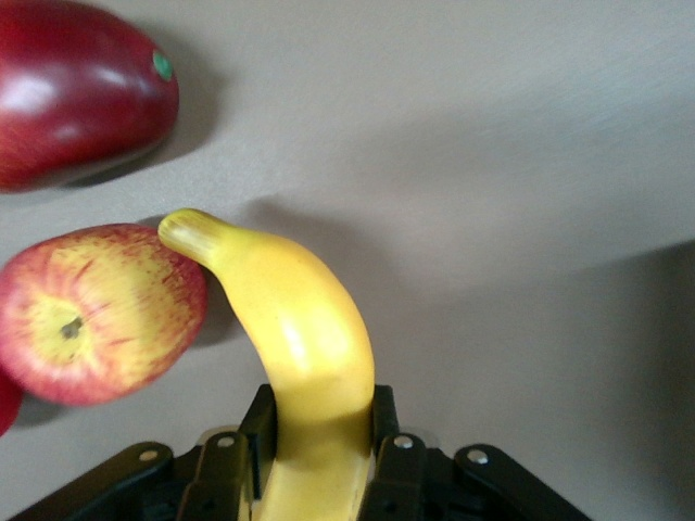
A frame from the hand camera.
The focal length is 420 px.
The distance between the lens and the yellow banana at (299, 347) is 13.7 centimetres.
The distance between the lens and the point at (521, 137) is 19.2 centimetres.
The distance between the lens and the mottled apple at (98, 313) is 14.8 centimetres.
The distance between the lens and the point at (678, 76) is 18.4 centimetres.
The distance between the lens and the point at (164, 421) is 23.1 centimetres.
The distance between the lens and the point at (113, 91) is 15.0 centimetres.
